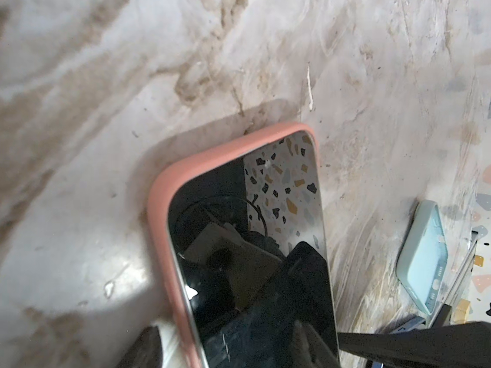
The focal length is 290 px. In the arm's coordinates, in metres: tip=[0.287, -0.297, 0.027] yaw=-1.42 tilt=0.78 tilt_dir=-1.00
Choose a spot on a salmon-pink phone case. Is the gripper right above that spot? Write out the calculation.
Salmon-pink phone case: pixel (196, 165)
Going straight down, the gripper lands at: (216, 340)
Gap right in the picture ≈ -0.004 m
Gap up in the picture ≈ 0.054 m
Picture right, in the arm's axes = (cos(yaw), sin(yaw)) = (cos(-1.42), sin(-1.42)) = (0.150, -0.989)
Picture up, in the arm's axes = (-sin(yaw), cos(yaw)) = (0.989, 0.150)
Move = gap right × picture right + gap up × picture up = -0.004 × (0.150, -0.989) + 0.054 × (0.989, 0.150) = (0.053, 0.012) m
Goal = tip + move = (0.287, -0.297) + (0.053, 0.012) = (0.340, -0.285) m
Distance to move = √(0.053² + 0.012²) = 0.054 m
Lined up (within 0.02 m)? 0.054 ≥ 0.02, so no
